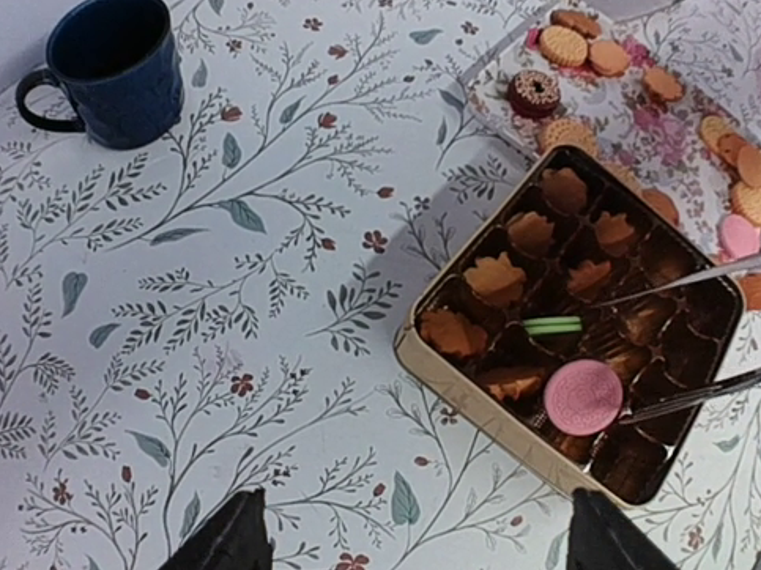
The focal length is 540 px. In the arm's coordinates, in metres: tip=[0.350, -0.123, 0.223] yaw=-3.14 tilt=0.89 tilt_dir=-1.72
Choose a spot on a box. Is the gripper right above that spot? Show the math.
Box: at (426, 358)
Where the gripper would land: (351, 491)
Offset right in the picture ≈ 0.036 m
Offset up in the picture ≈ 0.073 m
Picture right, in the arm's axes = (cos(yaw), sin(yaw)) = (cos(-3.14), sin(-3.14)) = (-1.000, -0.002)
Picture up, in the arm's axes = (-sin(yaw), cos(yaw)) = (0.002, -1.000)
Move = offset right · picture right + offset up · picture up = 0.036 · (-1.000, -0.002) + 0.073 · (0.002, -1.000) = (-0.036, -0.073) m
Target = tip + move = (0.350, -0.123) + (-0.036, -0.073) = (0.314, -0.196) m
Distance to move = √((-0.036)² + (-0.073)²) = 0.081 m
Lined up (within 0.02 m)? 0.081 ≥ 0.02, so no
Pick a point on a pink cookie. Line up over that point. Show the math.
Pink cookie: at (583, 394)
Where the gripper would land: (351, 491)
Offset right in the picture ≈ 0.123 m
Offset up in the picture ≈ 0.052 m
Picture right, in the arm's axes = (cos(yaw), sin(yaw)) = (cos(-3.14), sin(-3.14)) = (-1.000, -0.002)
Picture up, in the arm's axes = (-sin(yaw), cos(yaw)) = (0.002, -1.000)
Move = offset right · picture right + offset up · picture up = 0.123 · (-1.000, -0.002) + 0.052 · (0.002, -1.000) = (-0.123, -0.052) m
Target = tip + move = (0.350, -0.123) + (-0.123, -0.052) = (0.227, -0.175) m
Distance to move = √((-0.123)² + (-0.052)²) = 0.134 m
Lined up before the move (within 0.02 m)? 0.134 ≥ 0.02, so no
